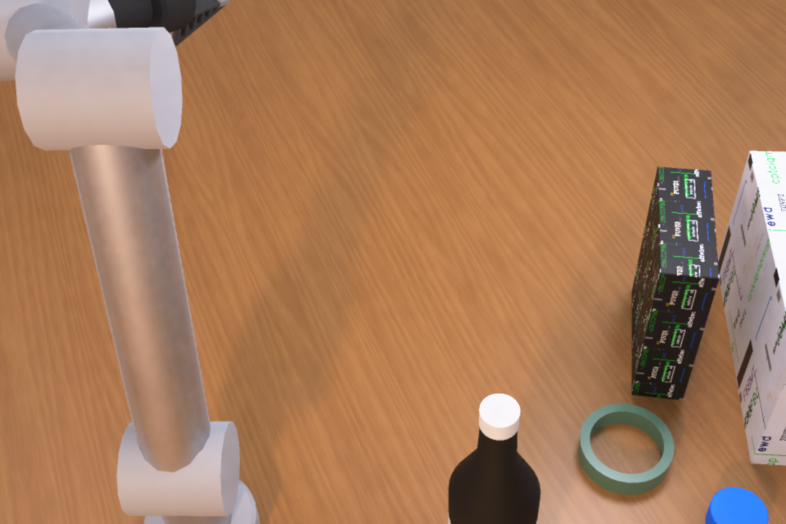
(1) How far away does pixel (201, 13) sit from the point where this was shot? Reply in plain English.
Solution: That's 1.127 m.
(2) What's the z-distance of the box at (673, 282) from the camera? Reply in plain English.
Solution: Close to 0.961 m.
(3) Depth reading at pixel (684, 68)? Reply in plain English.
Solution: Depth: 1.499 m.
(4) Estimate the camera's range to pixel (675, 312). Reply in plain English.
Solution: It's 0.992 m away.
